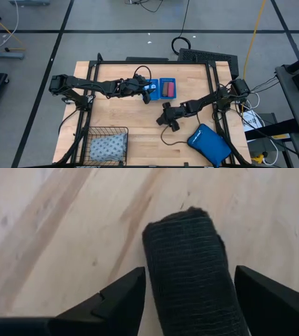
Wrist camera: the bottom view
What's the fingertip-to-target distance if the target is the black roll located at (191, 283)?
0.3 inches.
